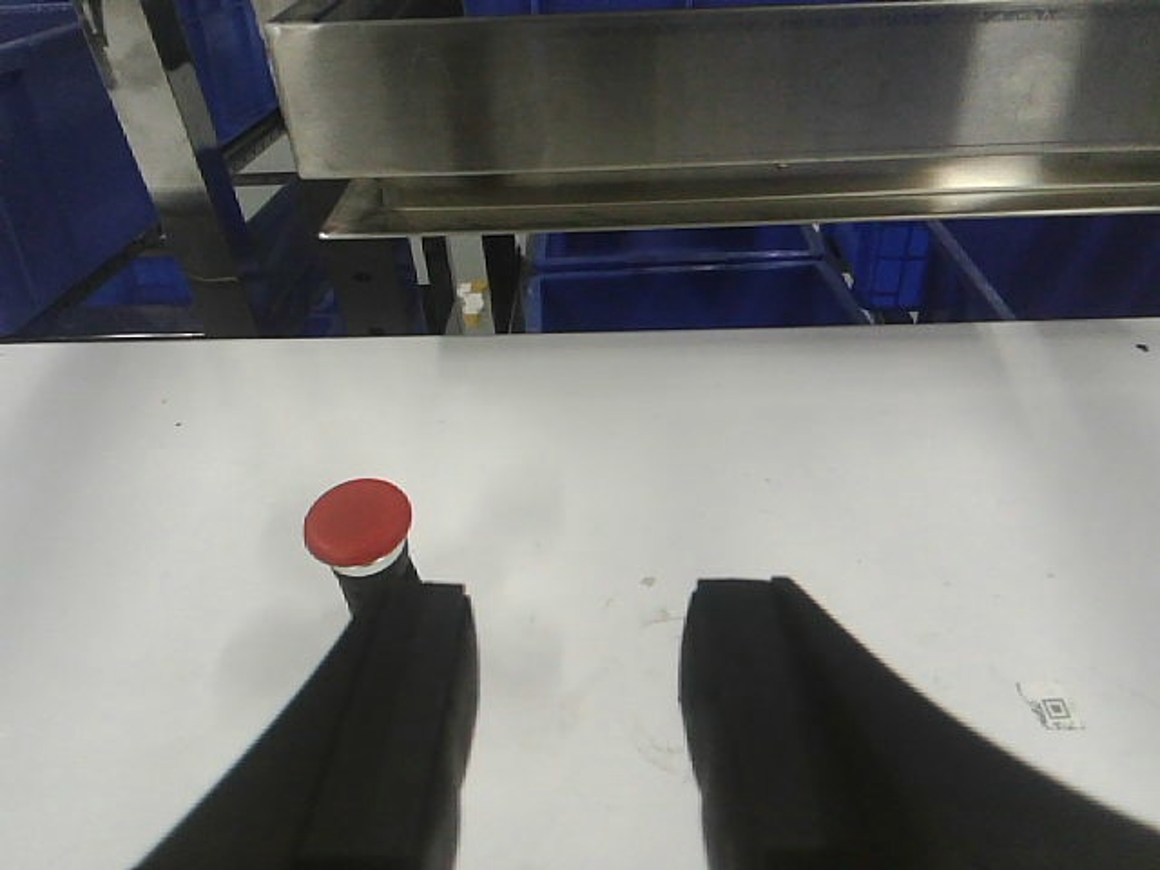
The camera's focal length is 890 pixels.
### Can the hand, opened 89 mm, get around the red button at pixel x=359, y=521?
Yes.

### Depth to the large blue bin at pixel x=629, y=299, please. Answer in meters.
~1.051 m.

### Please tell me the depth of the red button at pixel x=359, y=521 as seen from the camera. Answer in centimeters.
~33.1 cm.

